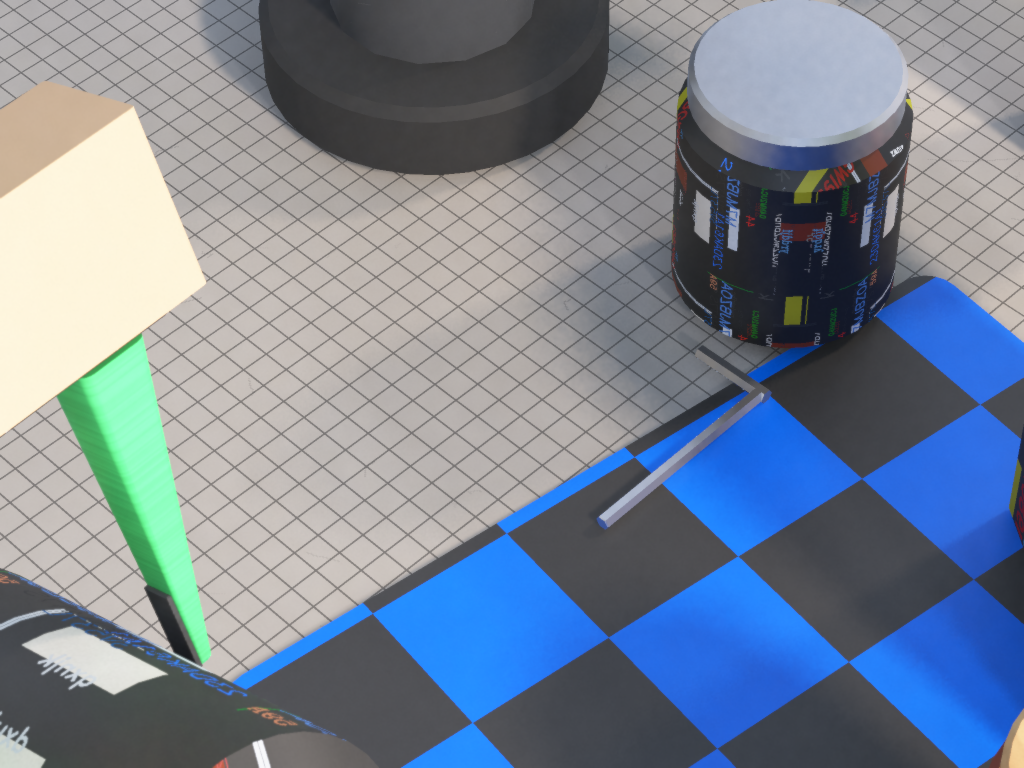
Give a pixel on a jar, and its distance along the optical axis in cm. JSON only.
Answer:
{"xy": [790, 173], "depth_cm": 95.7}

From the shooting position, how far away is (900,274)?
104.9cm

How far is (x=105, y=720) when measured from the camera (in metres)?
0.606

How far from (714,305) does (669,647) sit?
0.463 feet

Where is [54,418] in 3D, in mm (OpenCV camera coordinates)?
(-163, 12, 1007)

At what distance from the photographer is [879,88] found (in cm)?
96.2

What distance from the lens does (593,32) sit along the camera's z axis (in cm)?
109.1

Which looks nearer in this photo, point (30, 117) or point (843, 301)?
point (30, 117)

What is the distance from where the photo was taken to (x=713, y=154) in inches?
38.06

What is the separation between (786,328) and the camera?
100.7 cm

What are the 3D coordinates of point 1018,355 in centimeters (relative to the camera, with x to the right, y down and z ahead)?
(18.2, -1.0, 101.9)

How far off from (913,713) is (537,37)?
1.047ft

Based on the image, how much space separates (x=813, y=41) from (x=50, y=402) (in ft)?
0.980

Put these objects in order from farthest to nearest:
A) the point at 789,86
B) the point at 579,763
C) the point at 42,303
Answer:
the point at 789,86 → the point at 579,763 → the point at 42,303

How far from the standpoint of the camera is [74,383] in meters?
0.618

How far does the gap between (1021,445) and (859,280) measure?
9.2 centimetres

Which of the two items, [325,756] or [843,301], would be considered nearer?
[325,756]

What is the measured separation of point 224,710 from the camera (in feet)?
1.985
